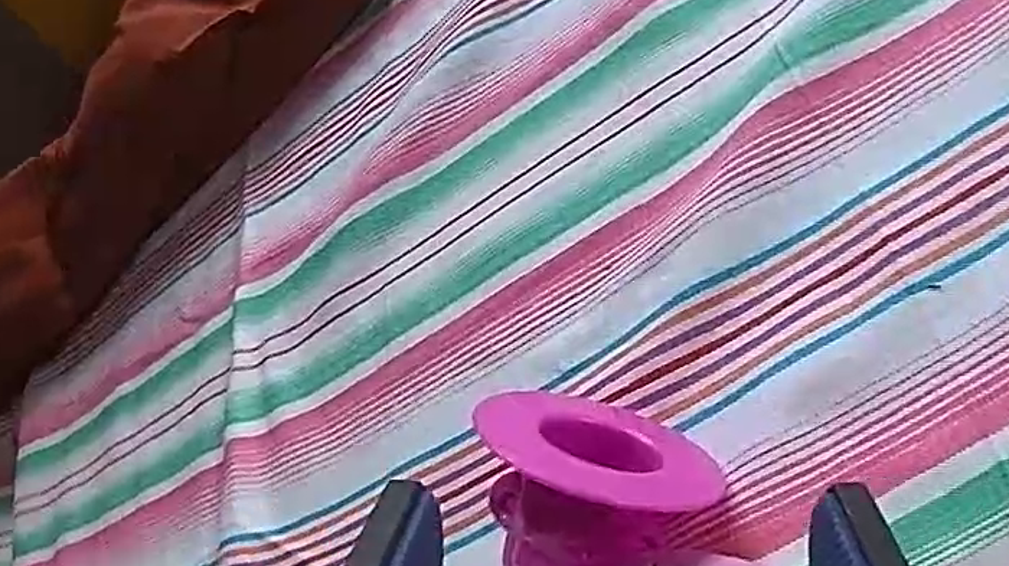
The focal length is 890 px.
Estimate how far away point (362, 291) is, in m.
0.30
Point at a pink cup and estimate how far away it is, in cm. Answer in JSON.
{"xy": [596, 483], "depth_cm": 17.5}
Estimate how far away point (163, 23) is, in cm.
37.8
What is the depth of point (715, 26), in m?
0.27
